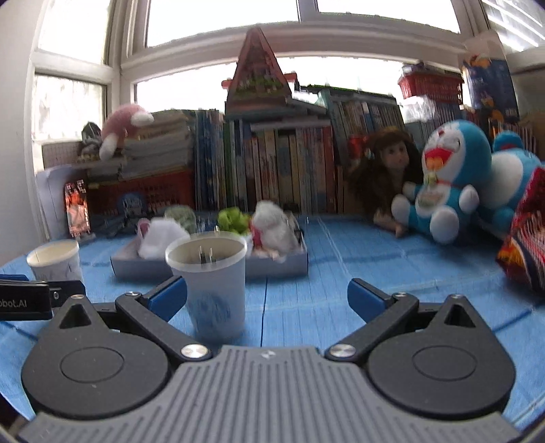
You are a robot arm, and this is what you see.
When point 287,258 and point 405,182 are compared by distance to the camera, the closer is point 287,258.
When point 473,274 and point 216,213 are compared by distance to the camera, the closer is point 473,274.
When point 262,118 and point 457,289 are compared by distance to the camera, the closer is point 457,289.
Along the camera's viewing axis, point 407,192 is 49.5 cm out.
As the crow flies, point 262,118 to point 473,274 is 57.6 cm.
